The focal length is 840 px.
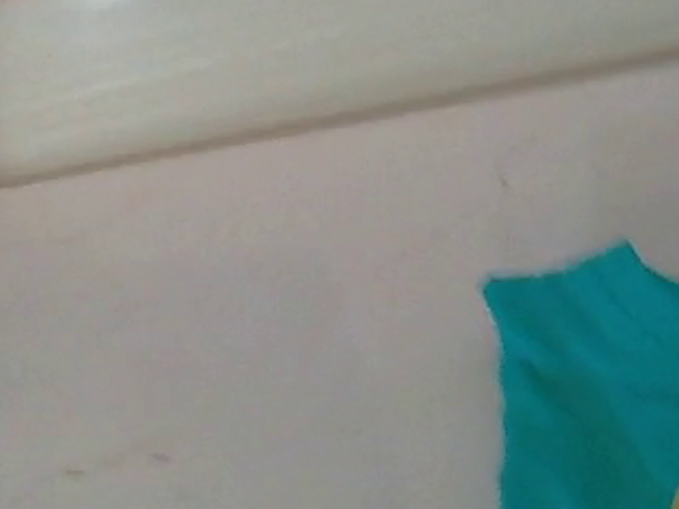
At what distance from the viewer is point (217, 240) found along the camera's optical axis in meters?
0.461

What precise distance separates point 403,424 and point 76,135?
315 millimetres

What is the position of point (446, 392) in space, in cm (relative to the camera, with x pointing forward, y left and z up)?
(35.7, -4.4, -5.7)

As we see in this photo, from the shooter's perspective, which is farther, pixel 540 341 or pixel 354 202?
pixel 354 202

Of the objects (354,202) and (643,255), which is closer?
(643,255)

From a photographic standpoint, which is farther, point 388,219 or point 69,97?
point 69,97

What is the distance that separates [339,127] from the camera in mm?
511

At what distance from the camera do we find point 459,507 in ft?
1.049

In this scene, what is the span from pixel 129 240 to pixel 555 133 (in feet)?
0.802

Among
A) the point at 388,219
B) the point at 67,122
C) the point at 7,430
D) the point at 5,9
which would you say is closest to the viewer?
the point at 7,430

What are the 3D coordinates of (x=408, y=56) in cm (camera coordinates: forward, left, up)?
(50.9, -4.1, 12.0)

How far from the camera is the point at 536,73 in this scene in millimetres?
519

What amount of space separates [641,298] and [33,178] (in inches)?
16.15

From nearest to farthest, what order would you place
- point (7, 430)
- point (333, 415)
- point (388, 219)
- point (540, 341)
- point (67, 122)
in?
1. point (540, 341)
2. point (333, 415)
3. point (7, 430)
4. point (388, 219)
5. point (67, 122)

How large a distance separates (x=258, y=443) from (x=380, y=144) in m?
0.202

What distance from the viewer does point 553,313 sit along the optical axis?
0.329m

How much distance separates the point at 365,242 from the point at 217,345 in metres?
0.092

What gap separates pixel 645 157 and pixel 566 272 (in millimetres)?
123

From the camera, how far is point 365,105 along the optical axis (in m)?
0.531

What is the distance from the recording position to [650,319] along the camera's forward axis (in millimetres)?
315

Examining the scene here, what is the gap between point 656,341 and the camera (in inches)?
12.20

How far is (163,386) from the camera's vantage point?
394 millimetres

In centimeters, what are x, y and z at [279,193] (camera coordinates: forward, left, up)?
(47.9, 3.5, 3.5)
